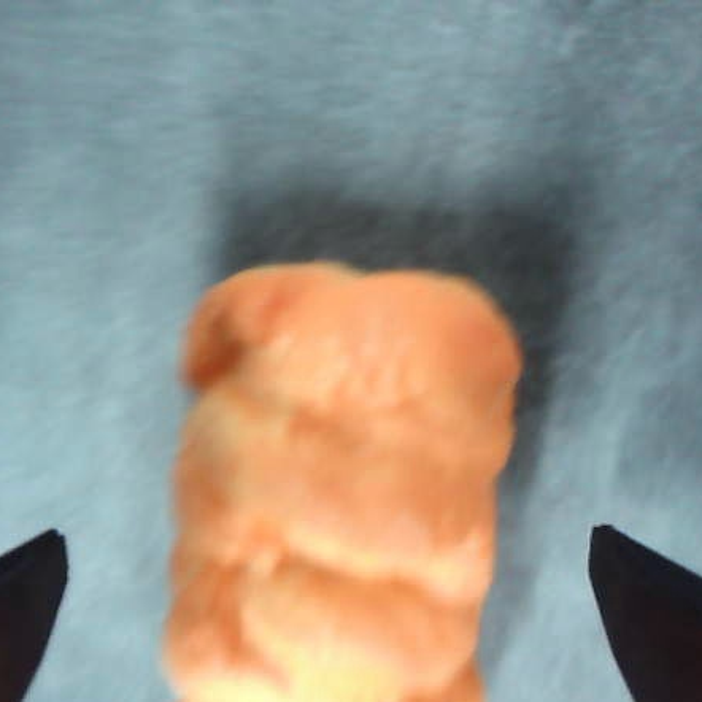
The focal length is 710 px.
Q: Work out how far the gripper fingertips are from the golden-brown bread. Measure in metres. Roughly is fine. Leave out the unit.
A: 0.02
